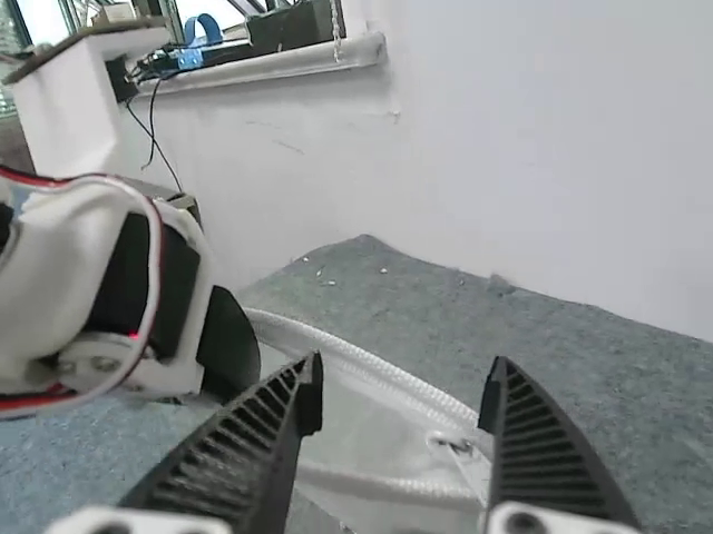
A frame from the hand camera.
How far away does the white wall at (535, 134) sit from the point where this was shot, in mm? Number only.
458

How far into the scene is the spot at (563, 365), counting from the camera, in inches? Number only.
16.1

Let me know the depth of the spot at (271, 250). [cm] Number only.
97.8

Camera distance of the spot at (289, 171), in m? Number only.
0.818

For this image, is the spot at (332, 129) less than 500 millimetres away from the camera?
No.

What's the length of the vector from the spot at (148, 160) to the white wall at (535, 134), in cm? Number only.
119.3

